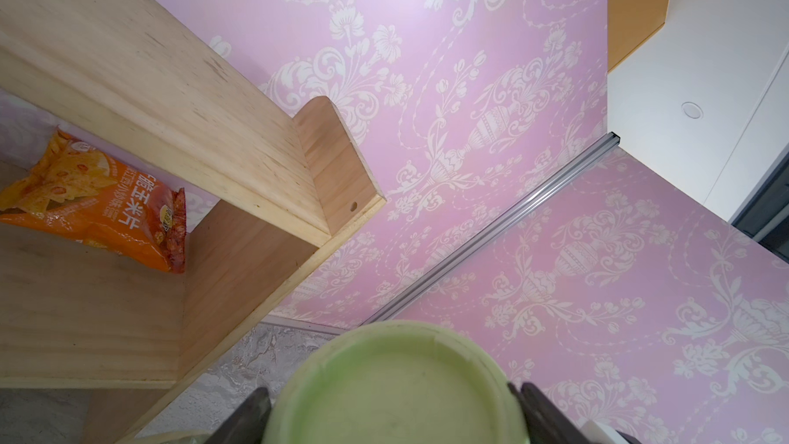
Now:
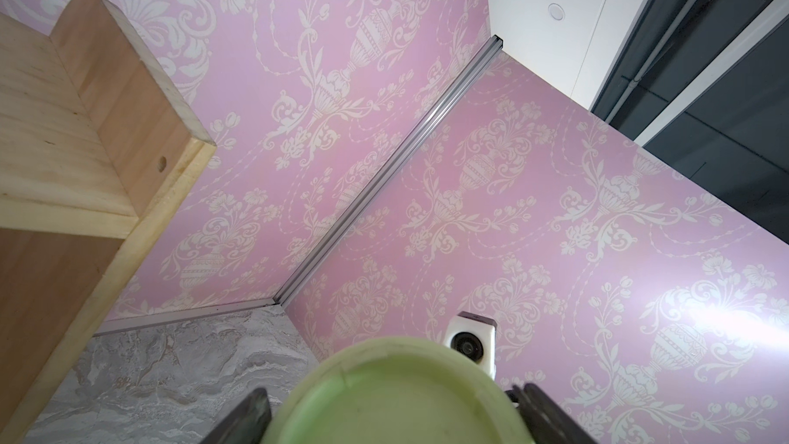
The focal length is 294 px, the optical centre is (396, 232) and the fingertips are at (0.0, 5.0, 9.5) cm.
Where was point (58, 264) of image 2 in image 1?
[270, 254]
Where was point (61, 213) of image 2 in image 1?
[301, 225]
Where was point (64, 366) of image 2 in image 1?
[252, 322]
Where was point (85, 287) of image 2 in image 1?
[285, 273]
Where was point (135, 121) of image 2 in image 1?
[340, 178]
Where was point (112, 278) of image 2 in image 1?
[301, 272]
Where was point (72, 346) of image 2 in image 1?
[264, 311]
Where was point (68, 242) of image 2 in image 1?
[281, 242]
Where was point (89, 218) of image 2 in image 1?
[311, 231]
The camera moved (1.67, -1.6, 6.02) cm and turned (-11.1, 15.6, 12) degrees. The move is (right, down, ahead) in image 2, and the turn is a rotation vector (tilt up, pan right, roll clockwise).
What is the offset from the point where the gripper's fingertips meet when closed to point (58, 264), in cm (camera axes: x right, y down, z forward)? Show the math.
In image 1: (270, 254)
Lens distortion: small
Without the rotation = (270, 254) rotated by (11.1, -15.6, -12) degrees = (164, 235)
Shift in x = 164 - 58 = 106 px
Pixels from centre = 164 - 396 = -232 px
Depth = (focal length × move right - pixels from centre × move ahead) / shift = (294 × 1.67 - (-232) × 6.02) / 106 = (490.98 - (-1396.64)) / 106 = 1887.62 / 106 = 17.8 cm
Right of the camera ≈ -20.6 cm
Down from the camera ≈ 1.8 cm
Offset = (right, down, depth) - fingertips = (-20.6, 1.8, 17.8) - (0.0, 5.0, 9.5) = (-20.6, -3.2, 8.3) cm
If I closed now, would that point be between the fingertips? no
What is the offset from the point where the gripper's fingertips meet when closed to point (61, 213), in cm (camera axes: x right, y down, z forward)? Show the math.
In image 1: (301, 225)
Lens distortion: small
Without the rotation = (301, 225) rotated by (11.1, -15.6, -12) degrees = (193, 195)
Shift in x = 193 - 61 = 132 px
Pixels from centre = 193 - 396 = -203 px
Depth = (focal length × move right - pixels from centre × move ahead) / shift = (294 × 1.67 - (-203) × 6.02) / 132 = (490.98 - (-1222.06)) / 132 = 1713.04 / 132 = 13.0 cm
Right of the camera = (x - centre x) × depth / focal length = (61 - 396) × 13.0 / 294 = -14.8 cm
Down from the camera = (y - centre y) × depth / focal length = (213 - 232) × 13.0 / 294 = -0.8 cm
Offset = (right, down, depth) - fingertips = (-14.8, -0.8, 13.0) - (0.0, 5.0, 9.5) = (-14.8, -5.8, 3.5) cm
If I closed now, would that point be between the fingertips? no
